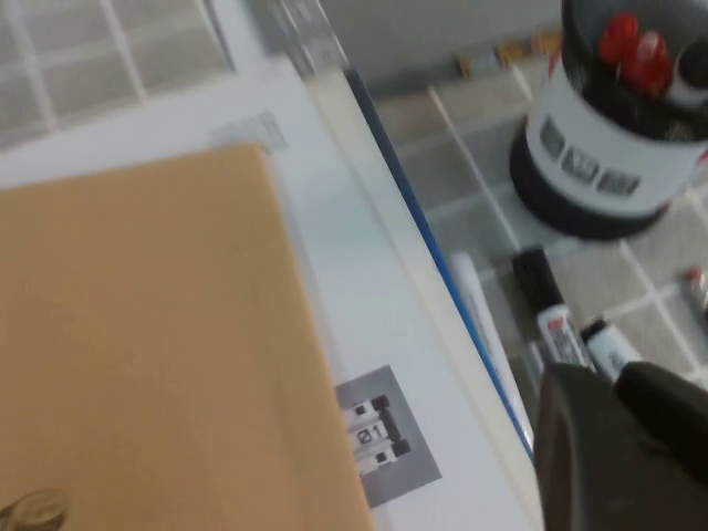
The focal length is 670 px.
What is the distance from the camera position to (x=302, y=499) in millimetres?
223

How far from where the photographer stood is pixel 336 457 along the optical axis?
0.751 ft

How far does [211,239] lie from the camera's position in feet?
0.85

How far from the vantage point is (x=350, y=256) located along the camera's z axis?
267mm

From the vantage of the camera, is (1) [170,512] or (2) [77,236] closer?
(1) [170,512]

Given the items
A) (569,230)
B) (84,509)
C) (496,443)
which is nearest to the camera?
(84,509)

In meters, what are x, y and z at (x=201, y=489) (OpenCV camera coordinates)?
(-0.048, 0.071, 0.222)

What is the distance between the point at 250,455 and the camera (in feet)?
0.75

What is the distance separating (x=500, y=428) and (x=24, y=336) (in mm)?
173

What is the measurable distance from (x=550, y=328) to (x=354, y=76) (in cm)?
14.5

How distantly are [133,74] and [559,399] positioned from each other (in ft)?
1.07

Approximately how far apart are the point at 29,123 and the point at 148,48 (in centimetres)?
7.6

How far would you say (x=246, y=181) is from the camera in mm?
270

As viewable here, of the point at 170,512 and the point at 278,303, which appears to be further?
the point at 278,303

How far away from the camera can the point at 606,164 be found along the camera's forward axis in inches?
10.97

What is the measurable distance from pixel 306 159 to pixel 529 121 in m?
0.11

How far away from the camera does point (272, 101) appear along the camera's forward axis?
29.3cm

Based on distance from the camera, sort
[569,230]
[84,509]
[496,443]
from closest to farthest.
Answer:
[84,509] < [496,443] < [569,230]

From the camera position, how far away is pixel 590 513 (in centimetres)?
6.9

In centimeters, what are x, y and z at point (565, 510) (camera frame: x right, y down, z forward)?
(3.3, 3.6, 10.3)

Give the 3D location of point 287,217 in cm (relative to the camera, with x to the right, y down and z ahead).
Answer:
(-2.4, -2.3, 27.0)

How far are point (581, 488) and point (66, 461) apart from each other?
7.55 inches

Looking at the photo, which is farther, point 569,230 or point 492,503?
point 569,230
